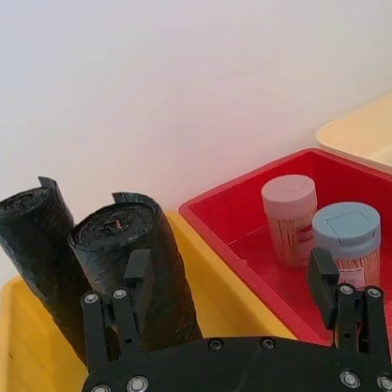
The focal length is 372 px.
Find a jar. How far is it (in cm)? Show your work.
Pixel: (288, 220)
Edges: (288, 174), (288, 266)
Size in pixels = 266 - 174 = 92 px
True size ~ 9.0 cm
Depth = focal length * true size / size in pixels = 372 * 9.0 / 92 = 36.4 cm
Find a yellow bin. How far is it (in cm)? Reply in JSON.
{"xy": [16, 376], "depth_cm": 25.5}
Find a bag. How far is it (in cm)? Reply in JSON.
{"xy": [129, 229], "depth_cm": 17.8}
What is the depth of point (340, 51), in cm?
49.9
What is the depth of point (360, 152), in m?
0.49
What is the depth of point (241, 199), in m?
0.41
